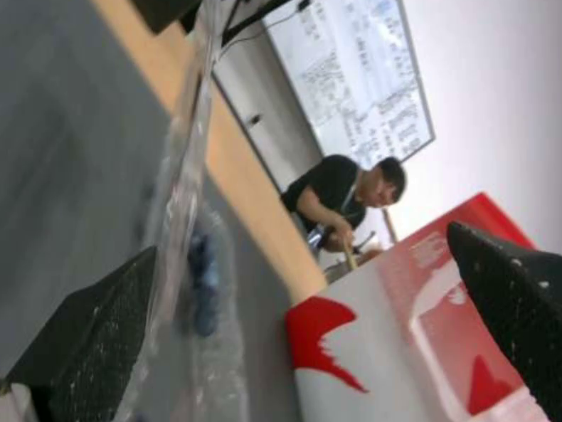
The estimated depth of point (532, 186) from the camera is 352.1 cm.
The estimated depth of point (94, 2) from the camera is 34.4 cm.
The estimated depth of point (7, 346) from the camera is 14.4 cm.
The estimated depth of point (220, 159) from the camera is 51.8 cm.
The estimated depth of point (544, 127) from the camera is 323.6 cm.
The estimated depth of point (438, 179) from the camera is 332.9 cm.
